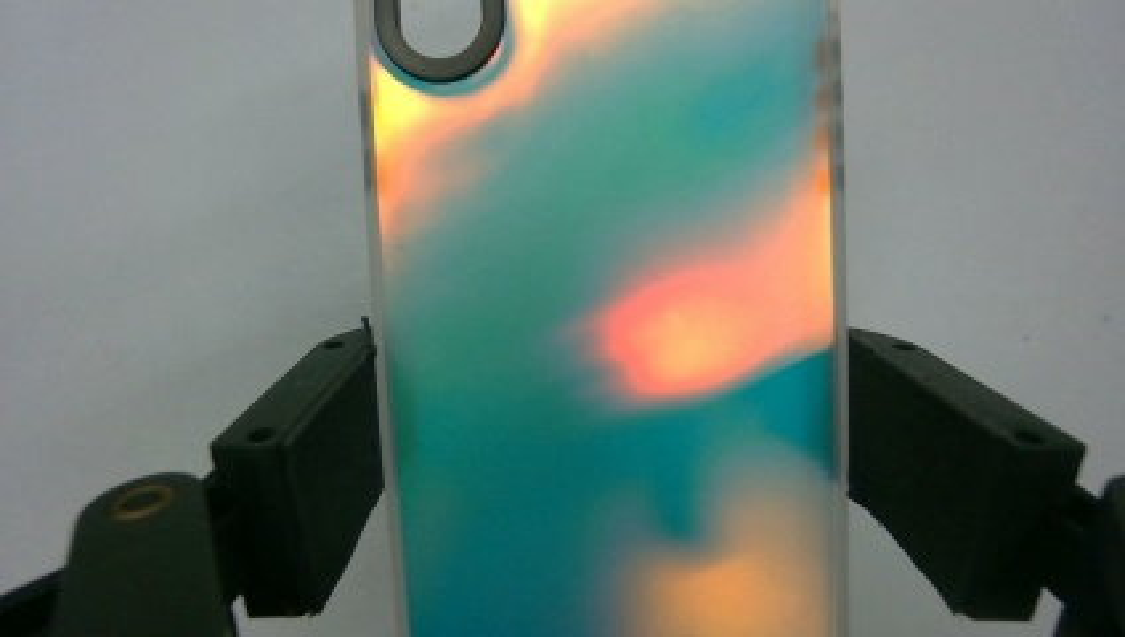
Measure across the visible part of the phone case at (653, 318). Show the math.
Actual span ≈ 6.3 cm
Edges: (378, 318), (839, 318)
Apparent span = 839 − 378 = 461 px
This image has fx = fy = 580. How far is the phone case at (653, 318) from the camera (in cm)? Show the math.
Depth = focal length × actual span ÷ apparent span = 580 × 6.3 ÷ 461 = 7.9 cm
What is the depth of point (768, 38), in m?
0.076
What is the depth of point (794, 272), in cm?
7.8
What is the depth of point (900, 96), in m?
0.180
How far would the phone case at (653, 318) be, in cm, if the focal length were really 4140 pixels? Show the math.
Depth = focal length × actual span ÷ apparent span = 4140 × 6.3 ÷ 461 = 56.6 cm
